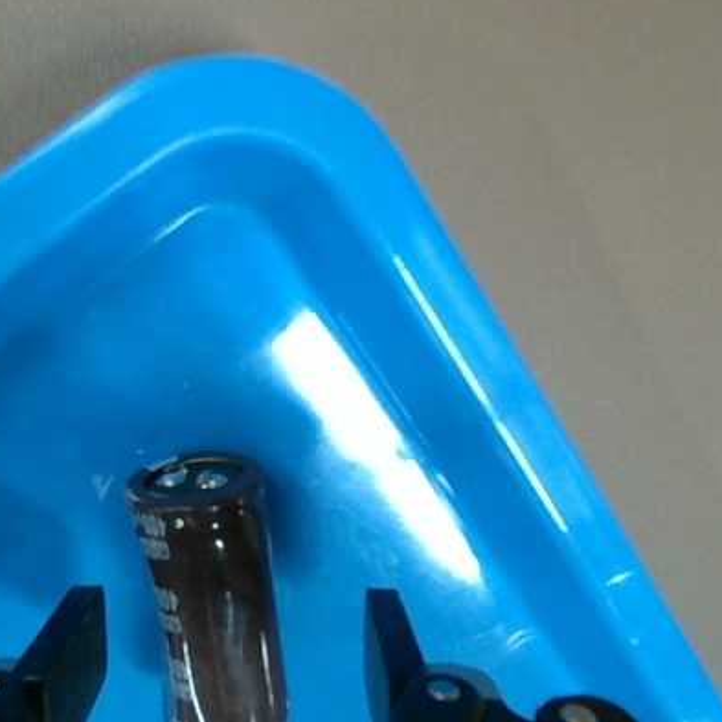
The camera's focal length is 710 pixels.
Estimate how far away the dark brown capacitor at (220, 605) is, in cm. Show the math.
Actual size: about 2.4 cm
Edge pixels: (158, 613), (273, 600)
Size in pixels = sqrt((273 - 158)^2 + (613 - 600)^2) = 116 px
Depth = focal length * actual size / size in pixels = 710 * 2.4 / 116 = 14.7 cm
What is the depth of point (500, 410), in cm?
14.3
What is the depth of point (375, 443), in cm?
17.3
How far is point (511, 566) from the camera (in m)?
0.182
